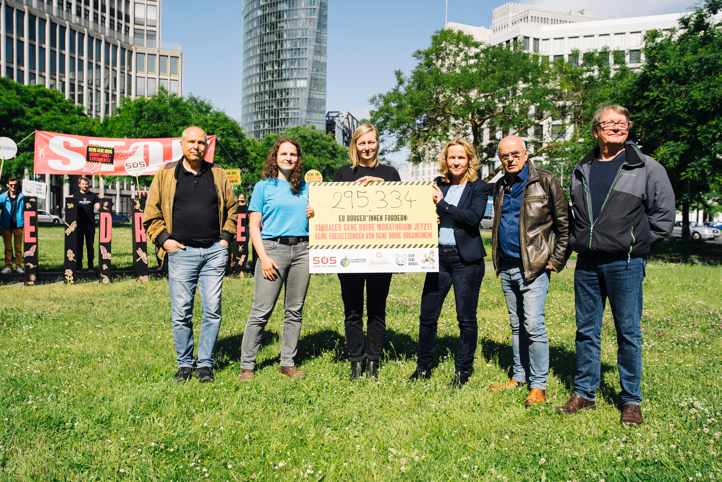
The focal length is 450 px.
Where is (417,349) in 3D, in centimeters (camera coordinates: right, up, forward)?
(66, -127, 528)

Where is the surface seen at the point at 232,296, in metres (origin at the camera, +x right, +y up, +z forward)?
(-2.62, -1.13, 9.20)

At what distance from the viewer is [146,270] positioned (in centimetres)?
1152

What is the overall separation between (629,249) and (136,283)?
34.0 ft

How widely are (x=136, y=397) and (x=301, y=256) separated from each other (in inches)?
77.9

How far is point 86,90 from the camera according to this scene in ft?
223

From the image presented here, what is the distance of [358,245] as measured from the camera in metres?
4.52

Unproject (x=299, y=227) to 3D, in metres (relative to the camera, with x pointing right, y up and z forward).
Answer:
(-0.62, 0.14, 4.61)

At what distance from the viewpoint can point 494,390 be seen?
14.6 ft

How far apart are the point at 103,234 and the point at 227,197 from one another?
7901 mm

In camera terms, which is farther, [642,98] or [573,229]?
[642,98]

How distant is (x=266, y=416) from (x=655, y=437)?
314 centimetres

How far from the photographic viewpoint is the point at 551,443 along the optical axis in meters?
3.54

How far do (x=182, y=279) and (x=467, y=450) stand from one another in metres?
3.14

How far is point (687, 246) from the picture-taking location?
995 inches

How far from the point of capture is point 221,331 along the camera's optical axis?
6.65m

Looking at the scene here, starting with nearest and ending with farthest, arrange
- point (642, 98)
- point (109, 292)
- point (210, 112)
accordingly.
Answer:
1. point (109, 292)
2. point (642, 98)
3. point (210, 112)

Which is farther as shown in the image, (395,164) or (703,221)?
(703,221)

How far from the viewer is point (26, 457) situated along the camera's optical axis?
3137mm

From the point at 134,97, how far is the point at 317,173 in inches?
3369

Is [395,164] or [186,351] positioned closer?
[186,351]

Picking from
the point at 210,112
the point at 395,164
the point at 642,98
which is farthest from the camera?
the point at 210,112

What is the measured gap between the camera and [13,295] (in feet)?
30.1
